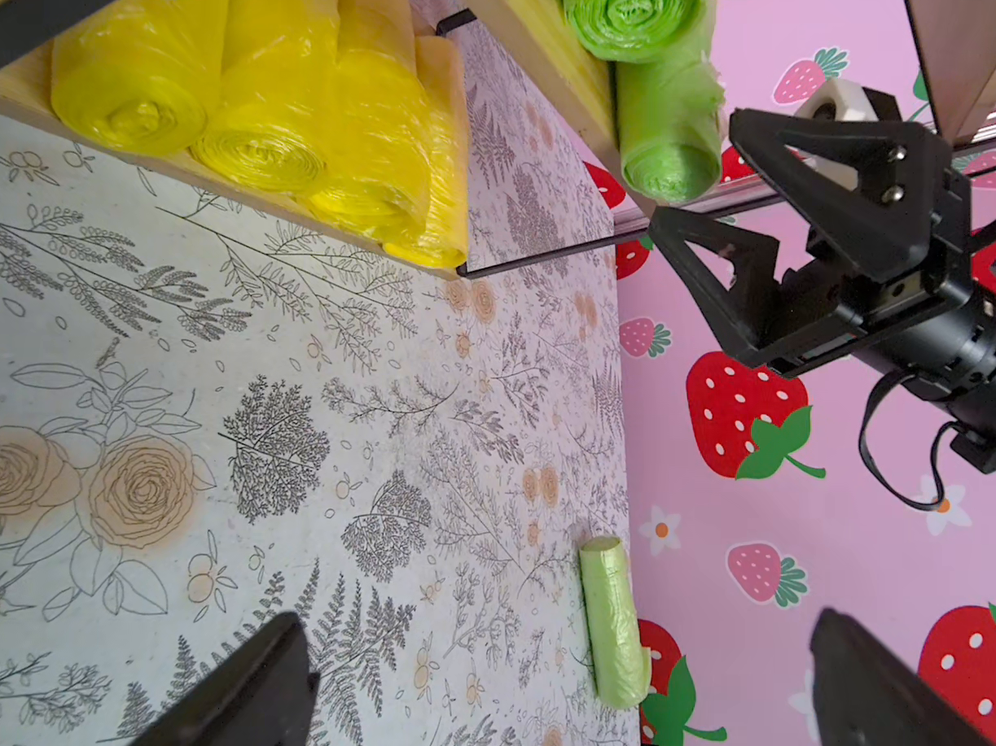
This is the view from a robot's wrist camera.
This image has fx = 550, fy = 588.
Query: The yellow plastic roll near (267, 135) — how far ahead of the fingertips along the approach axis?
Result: 17.0 centimeters forward.
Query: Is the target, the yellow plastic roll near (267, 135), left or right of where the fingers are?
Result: From what I can see, left.
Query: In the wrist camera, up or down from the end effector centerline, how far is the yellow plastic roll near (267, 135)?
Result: Nudge it 5.1 centimeters up.
